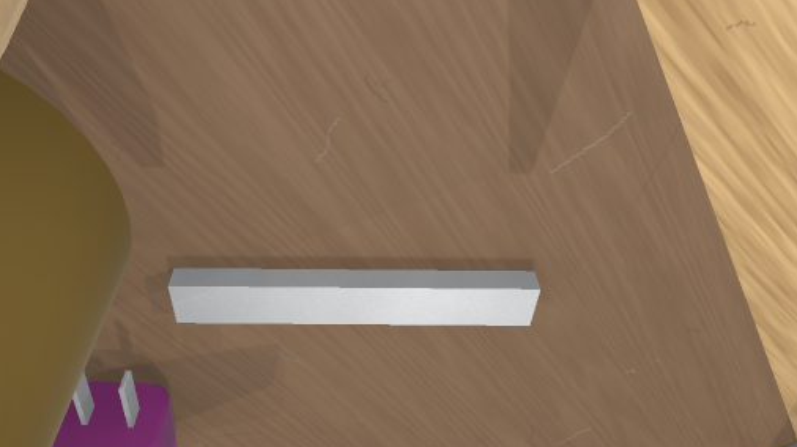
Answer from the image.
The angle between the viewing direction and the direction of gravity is 39°.
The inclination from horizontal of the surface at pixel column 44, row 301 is 90°.
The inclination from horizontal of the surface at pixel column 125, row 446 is 90°.
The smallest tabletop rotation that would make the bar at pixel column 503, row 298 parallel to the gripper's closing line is 0°.
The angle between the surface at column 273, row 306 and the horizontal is 0°.
